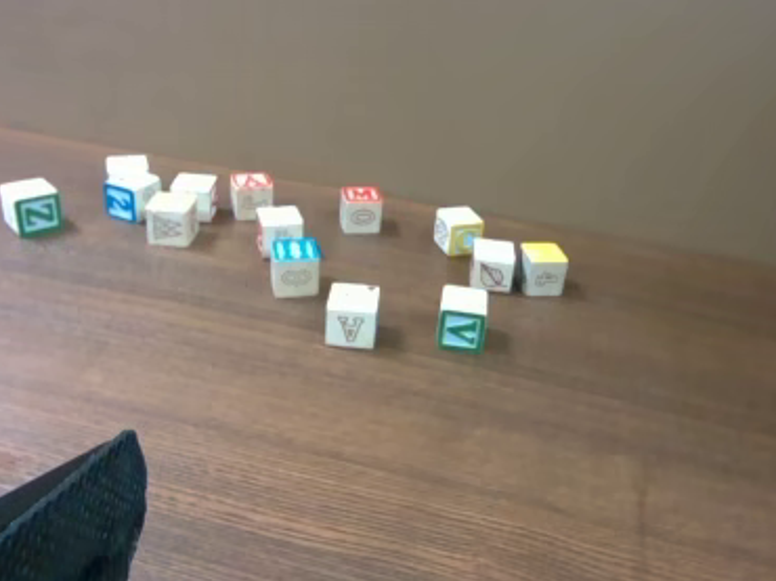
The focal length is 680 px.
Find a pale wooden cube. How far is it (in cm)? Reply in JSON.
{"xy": [170, 208], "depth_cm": 50.5}
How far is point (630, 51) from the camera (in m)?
0.571
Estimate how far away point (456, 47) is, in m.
0.590
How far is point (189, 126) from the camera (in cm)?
65.5
